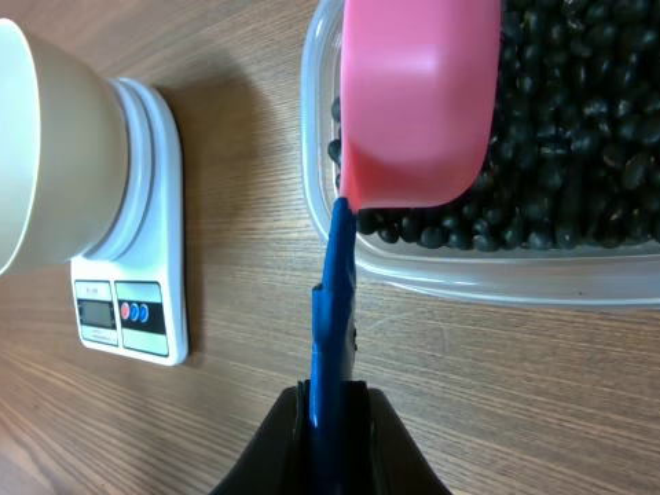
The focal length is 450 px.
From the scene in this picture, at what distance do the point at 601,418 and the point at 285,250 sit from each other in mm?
178

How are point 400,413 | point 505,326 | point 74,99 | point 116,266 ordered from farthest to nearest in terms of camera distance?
point 116,266, point 74,99, point 400,413, point 505,326

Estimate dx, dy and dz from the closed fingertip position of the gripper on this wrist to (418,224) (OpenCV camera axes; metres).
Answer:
(0.030, -0.043, 0.060)

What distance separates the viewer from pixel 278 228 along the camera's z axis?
0.274 meters

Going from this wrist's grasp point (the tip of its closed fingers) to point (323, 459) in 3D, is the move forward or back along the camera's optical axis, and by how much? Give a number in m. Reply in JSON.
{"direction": "back", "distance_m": 0.022}

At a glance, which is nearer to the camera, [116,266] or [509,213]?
[509,213]

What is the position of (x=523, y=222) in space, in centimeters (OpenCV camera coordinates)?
(6.4, -0.8, 14.6)

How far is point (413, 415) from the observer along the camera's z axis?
21.7cm

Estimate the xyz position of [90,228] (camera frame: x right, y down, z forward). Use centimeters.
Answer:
(-15.7, -1.2, 29.3)

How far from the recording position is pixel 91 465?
429 mm

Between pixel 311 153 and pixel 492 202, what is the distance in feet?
0.215

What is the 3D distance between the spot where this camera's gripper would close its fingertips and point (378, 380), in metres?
0.140

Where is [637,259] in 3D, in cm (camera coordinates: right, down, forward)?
(7.5, 0.3, 10.7)

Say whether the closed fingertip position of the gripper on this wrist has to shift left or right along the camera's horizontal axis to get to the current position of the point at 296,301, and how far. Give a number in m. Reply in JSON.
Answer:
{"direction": "left", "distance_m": 0.021}

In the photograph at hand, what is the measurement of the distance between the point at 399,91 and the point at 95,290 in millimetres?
349

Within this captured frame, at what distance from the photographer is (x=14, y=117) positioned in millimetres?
353

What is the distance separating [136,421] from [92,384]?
82 mm

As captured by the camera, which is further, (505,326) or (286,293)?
(286,293)

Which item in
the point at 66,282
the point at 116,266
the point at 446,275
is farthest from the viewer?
the point at 66,282

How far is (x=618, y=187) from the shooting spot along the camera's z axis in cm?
13.7

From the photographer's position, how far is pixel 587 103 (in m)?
0.148

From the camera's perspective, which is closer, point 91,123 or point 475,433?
point 475,433

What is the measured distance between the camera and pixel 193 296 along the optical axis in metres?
0.326

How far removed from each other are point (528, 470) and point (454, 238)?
11.0 centimetres

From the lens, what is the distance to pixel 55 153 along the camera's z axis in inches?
9.81

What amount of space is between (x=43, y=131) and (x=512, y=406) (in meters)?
0.273

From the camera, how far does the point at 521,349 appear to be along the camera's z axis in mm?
187
